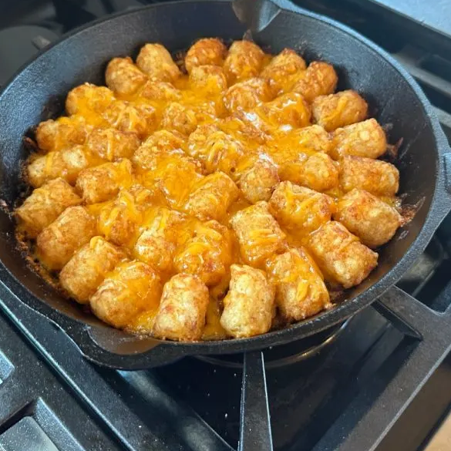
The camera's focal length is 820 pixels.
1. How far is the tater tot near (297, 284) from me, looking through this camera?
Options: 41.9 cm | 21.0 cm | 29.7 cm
41.9 cm
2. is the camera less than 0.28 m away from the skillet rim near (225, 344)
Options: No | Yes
No
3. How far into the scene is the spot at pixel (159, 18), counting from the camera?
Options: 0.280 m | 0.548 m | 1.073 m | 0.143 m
0.548 m
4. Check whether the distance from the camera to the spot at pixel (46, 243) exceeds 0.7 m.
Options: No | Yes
No
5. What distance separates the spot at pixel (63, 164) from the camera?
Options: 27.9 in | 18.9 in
18.9 in
